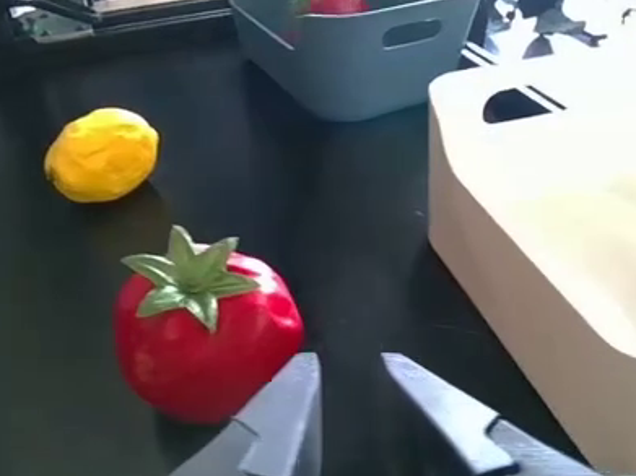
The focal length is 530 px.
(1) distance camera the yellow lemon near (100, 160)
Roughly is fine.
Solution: 300 mm
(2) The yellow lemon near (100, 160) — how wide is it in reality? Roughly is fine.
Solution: 63 mm
